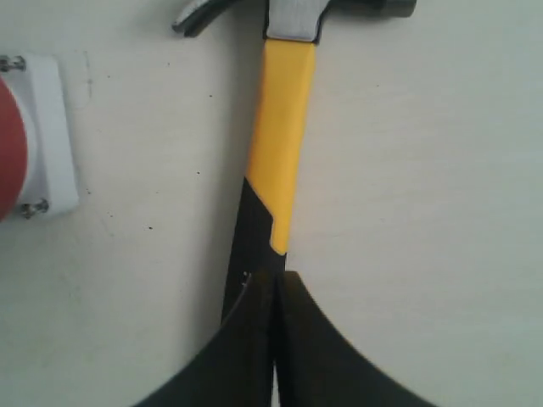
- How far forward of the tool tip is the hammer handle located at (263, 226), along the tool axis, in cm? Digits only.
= 9.0
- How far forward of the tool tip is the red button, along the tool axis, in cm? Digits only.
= 9.6
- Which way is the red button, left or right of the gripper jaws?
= left
